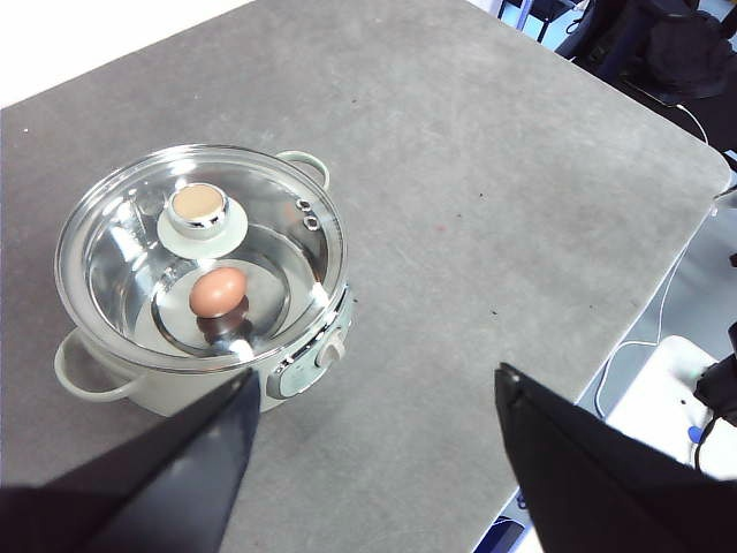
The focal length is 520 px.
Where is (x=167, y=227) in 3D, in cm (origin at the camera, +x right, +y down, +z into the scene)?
(-16.8, -4.0, 42.0)

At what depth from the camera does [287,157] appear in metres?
0.543

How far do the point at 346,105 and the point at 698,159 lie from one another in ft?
1.796

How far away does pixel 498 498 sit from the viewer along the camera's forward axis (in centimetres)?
50.3

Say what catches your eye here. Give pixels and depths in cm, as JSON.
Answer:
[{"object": "pot", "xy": [302, 366], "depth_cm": 44.4}, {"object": "lid", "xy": [116, 247], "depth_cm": 48.2}, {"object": "brown egg", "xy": [217, 292], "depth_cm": 49.5}]

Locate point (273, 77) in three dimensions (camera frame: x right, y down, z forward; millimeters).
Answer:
(-156, -301, 791)

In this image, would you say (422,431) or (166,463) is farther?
(422,431)

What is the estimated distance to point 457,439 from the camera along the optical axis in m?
0.529

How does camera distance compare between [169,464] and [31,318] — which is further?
[31,318]

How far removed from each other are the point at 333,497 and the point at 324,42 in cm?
69.5

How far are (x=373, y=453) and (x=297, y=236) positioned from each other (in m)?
0.232

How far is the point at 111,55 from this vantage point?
0.769 m

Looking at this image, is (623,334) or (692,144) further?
(692,144)

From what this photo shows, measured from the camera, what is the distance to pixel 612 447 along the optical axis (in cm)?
8.8

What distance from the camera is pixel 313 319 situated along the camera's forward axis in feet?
1.427

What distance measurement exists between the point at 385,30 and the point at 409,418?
0.667 m

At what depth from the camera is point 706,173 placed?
796mm

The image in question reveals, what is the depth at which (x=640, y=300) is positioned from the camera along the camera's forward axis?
0.651 meters
